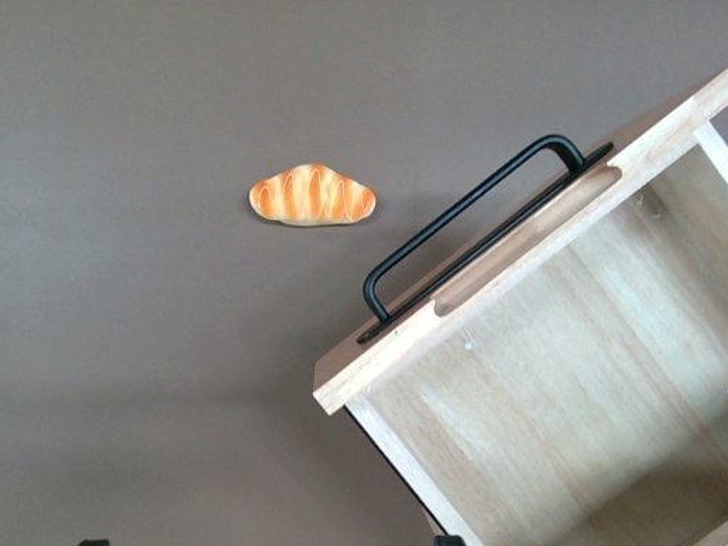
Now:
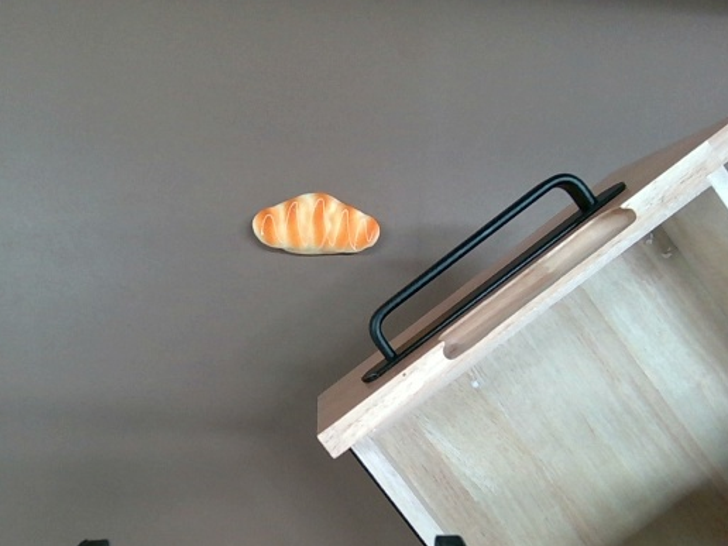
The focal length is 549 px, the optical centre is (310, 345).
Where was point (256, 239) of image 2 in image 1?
[253, 211]
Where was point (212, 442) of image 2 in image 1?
[214, 413]
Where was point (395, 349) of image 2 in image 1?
[389, 311]
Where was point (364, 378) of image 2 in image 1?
[359, 340]
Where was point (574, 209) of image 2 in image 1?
[564, 170]
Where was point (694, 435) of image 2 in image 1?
[683, 392]
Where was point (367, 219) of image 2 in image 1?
[363, 189]
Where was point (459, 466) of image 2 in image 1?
[453, 426]
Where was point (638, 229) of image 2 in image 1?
[625, 187]
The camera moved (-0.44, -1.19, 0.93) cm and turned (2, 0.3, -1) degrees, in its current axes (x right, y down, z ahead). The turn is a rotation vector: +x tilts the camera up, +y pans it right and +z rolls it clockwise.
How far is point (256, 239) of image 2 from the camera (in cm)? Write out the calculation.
Same point in image 1: (253, 211)
Lens distortion: small
Without the rotation = (253, 211) rotated by (-2, -0.3, 1) degrees = (253, 230)
Shift in y = 230 - 239 = -9 px, too small to triangulate
Depth by eye ≈ 60.7 cm
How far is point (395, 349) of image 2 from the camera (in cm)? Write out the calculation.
Same point in image 1: (389, 311)
Lens distortion: small
Without the rotation = (389, 311) rotated by (-2, -0.3, 1) degrees = (386, 332)
Shift in y = 332 - 349 = -17 px
Pixels from centre = 332 - 345 = -13 px
Depth = (focal length × move down - pixels from centre × move ahead) / shift = (549 × (-1.19) - (-13) × 0.93) / (-17) = (-653.31 - (-12.09)) / (-17) = -641.22 / (-17) = 37.7 cm
